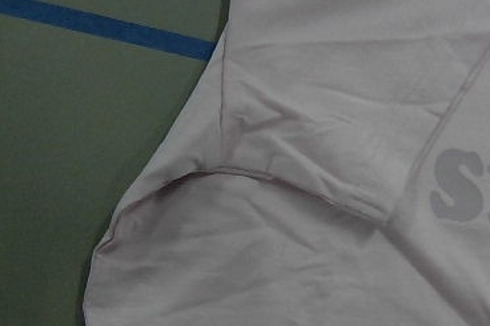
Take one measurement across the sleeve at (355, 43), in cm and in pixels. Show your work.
Real size ~ 13.0 cm
Endpoints: (227, 38), (486, 49)
Size in the image = sqrt((486 - 227)**2 + (49 - 38)**2) = 259 px
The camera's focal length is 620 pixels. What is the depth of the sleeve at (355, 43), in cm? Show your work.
Depth = focal length * real size / size in the image = 620 * 13.0 / 259 = 31.1 cm
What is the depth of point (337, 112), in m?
0.29
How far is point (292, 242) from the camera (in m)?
0.28
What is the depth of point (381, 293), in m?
0.28
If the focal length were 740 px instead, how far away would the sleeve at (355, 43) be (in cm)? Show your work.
Depth = focal length * real size / size in the image = 740 * 13.0 / 259 = 37.1 cm
